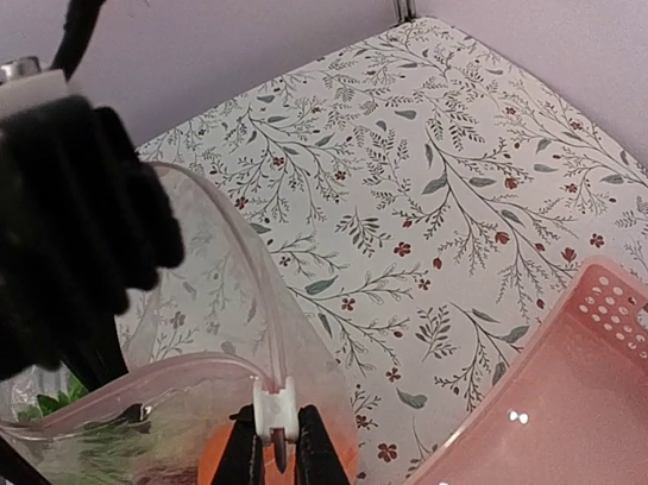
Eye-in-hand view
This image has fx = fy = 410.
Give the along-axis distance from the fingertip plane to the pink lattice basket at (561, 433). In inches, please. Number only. 3.0
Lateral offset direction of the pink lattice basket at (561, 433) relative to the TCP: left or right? right
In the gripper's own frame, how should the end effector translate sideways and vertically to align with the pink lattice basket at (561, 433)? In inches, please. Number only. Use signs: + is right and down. [9.1, 6.9]
